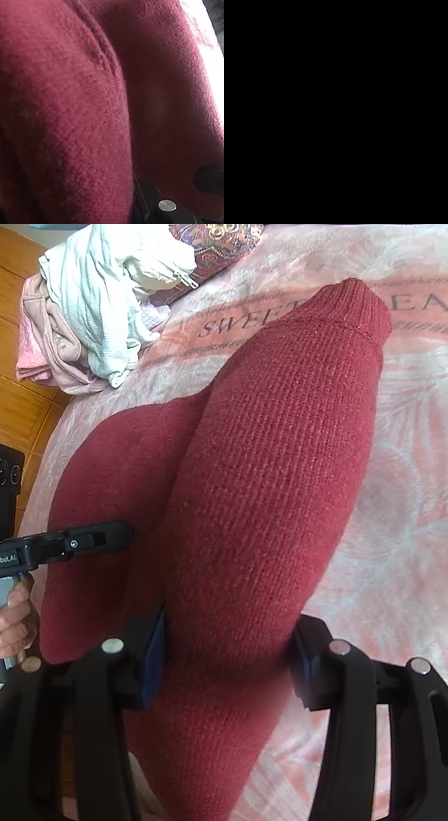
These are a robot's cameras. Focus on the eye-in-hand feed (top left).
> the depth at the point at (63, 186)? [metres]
Roughly 0.067 metres from the viewpoint.
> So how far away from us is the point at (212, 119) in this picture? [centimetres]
It's 18.1 centimetres away.
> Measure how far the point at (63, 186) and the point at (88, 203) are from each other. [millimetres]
It comes to 10 millimetres.
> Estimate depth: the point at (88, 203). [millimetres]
70 millimetres from the camera.
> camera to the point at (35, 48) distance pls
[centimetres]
Maybe 7.7 centimetres.
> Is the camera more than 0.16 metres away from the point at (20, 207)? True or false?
false
